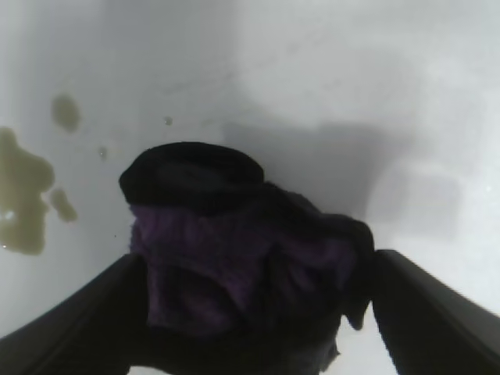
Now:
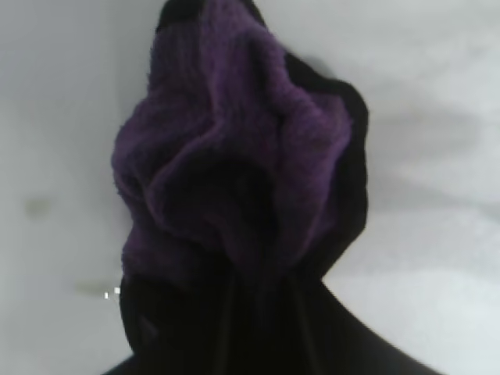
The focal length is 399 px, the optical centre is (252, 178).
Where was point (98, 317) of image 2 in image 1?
[36, 270]
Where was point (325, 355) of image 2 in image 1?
on the gripper
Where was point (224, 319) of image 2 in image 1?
on the gripper
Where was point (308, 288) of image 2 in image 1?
on the gripper
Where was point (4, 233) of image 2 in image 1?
out of view
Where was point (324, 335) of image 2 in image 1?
on the gripper
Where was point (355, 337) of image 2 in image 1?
on the gripper
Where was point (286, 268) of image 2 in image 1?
on the gripper
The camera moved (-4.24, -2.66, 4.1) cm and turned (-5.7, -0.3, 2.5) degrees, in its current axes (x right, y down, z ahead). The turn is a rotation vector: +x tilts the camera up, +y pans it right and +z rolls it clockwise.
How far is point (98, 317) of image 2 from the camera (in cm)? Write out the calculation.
Same point in image 1: (36, 270)
Lens distortion: small
Without the rotation = (36, 270) rotated by (5.7, 0.3, -2.5) degrees = (46, 238)
Disparity in y = 238 - 317 = -79 px
Pixels from centre = 238 - 178 = 60 px
Depth = (focal length × move down - pixels from centre × move ahead) / disparity = (399 × (-2.66) - 60 × 4.1) / (-79) = (-1061.34 - 246) / (-79) = -1307.34 / (-79) = 16.5 cm
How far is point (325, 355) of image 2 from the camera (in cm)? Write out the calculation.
Same point in image 1: it moves with the camera, so can't triangulate
Depth by eye ≈ 6.8 cm
